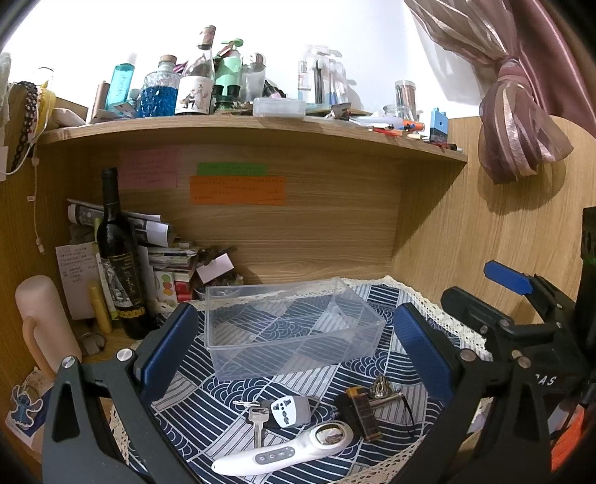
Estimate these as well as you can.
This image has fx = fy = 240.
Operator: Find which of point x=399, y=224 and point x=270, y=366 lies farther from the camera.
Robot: point x=399, y=224
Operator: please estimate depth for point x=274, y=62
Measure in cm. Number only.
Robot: 41.8
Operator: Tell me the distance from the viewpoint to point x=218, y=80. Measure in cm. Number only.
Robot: 34.0
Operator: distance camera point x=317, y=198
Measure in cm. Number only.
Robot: 53.0
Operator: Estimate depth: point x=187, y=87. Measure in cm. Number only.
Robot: 24.1
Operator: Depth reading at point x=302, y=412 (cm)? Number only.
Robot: 21.1
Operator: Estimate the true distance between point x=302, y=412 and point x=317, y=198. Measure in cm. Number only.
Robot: 43.2
